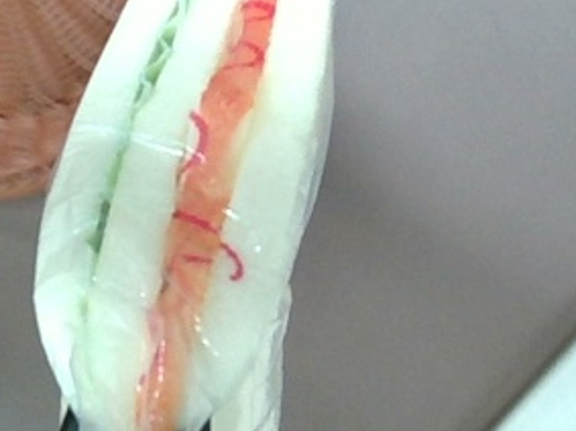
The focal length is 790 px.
I'd like to know which is nearer the camera: the spot at pixel (x=408, y=403) or the spot at pixel (x=155, y=379). spot at pixel (x=155, y=379)
I'd like to know which is nearer the camera: the spot at pixel (x=473, y=249) or the spot at pixel (x=196, y=183). spot at pixel (x=196, y=183)
I'd like to know which is nearer the camera: the spot at pixel (x=127, y=108) or the spot at pixel (x=285, y=368). spot at pixel (x=127, y=108)
The spot at pixel (x=176, y=216) is how far from the camera? [mm] Number only. 153
Work out how far the spot at pixel (x=176, y=216) is from the spot at pixel (x=127, y=108). [mm] Number only. 31
how far between the spot at pixel (x=285, y=368) and the spot at pixel (x=196, y=183)
[mm] Number only. 330
